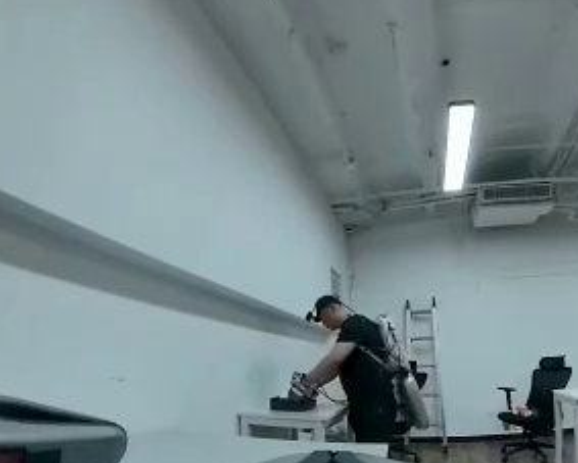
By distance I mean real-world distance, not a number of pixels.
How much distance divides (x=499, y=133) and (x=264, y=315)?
287.8 centimetres

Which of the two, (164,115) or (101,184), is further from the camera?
(164,115)

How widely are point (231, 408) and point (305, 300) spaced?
1.16 m

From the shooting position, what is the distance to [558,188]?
114.67 inches

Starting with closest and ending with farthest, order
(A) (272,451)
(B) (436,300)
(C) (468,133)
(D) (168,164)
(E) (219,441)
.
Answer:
(A) (272,451) < (E) (219,441) < (D) (168,164) < (C) (468,133) < (B) (436,300)

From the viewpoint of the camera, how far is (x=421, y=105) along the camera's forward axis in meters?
2.62

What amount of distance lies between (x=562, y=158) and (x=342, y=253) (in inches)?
113.79

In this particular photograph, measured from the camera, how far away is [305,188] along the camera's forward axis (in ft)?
10.06

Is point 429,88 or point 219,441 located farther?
point 429,88

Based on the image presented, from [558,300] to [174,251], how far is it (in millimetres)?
4055

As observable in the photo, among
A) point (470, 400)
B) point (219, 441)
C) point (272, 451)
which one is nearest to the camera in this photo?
point (272, 451)

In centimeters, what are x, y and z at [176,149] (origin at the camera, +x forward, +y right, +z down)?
(149.2, -53.3, -39.7)

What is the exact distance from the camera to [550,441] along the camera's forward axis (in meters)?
1.99

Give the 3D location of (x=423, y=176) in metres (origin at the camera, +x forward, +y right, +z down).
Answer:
(3.408, 1.523, -0.686)

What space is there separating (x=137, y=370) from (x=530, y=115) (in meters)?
3.64

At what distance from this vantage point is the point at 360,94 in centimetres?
259.1

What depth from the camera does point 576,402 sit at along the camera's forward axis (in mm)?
1192

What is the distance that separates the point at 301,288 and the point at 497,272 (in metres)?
2.57

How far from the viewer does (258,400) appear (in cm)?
187.5

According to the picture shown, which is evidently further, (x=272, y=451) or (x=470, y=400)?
(x=470, y=400)

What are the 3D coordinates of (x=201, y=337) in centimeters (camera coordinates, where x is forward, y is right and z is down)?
(156.6, -47.9, 54.4)

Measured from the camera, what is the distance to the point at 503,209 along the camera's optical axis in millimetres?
3067

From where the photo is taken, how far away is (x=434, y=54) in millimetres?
2167
